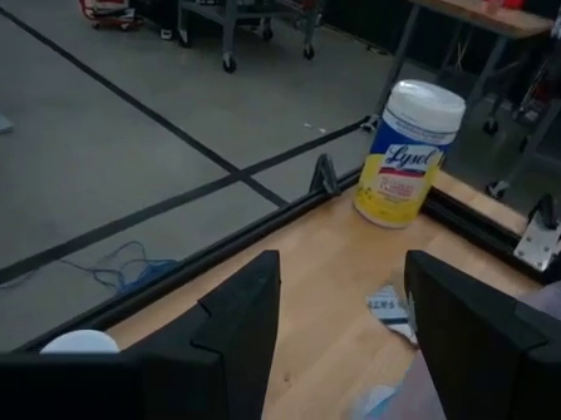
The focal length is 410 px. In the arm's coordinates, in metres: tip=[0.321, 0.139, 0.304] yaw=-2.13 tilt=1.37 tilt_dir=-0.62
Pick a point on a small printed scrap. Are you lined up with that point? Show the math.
Small printed scrap: at (387, 307)
Where the gripper would land if it went straight down: below the picture
Error right in the picture ~ 0.161 m
Error up in the picture ~ 0.276 m
Picture right, in the arm's axes = (cos(yaw), sin(yaw)) = (cos(-2.13), sin(-2.13)) = (-0.531, -0.848)
Picture up, in the arm's axes = (-sin(yaw), cos(yaw)) = (0.848, -0.531)
Move = error right * picture right + error up * picture up = 0.161 * (-0.531, -0.848) + 0.276 * (0.848, -0.531) = (0.149, -0.283) m
New position = tip + move = (0.321, 0.139) + (0.149, -0.283) = (0.470, -0.144) m
Distance to move = sqrt(0.149**2 + (-0.283)**2) = 0.320 m
Lined up (within 0.02 m)? 0.320 >= 0.02, so no
